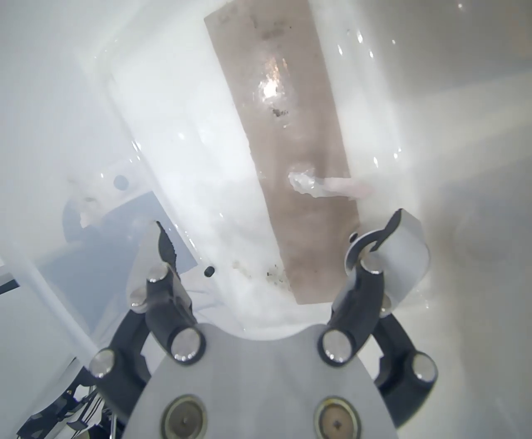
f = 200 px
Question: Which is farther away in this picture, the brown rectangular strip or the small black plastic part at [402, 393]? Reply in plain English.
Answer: From the camera's viewpoint, the farther of the brown rectangular strip and the small black plastic part at [402, 393] is the brown rectangular strip.

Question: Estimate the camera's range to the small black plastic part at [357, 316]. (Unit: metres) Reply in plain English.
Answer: The distance between the camera and the small black plastic part at [357, 316] comes out to 0.067 metres.

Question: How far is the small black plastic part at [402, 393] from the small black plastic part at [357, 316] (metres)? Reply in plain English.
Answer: Straight-line distance, the small black plastic part at [402, 393] to the small black plastic part at [357, 316]: 0.025 metres.

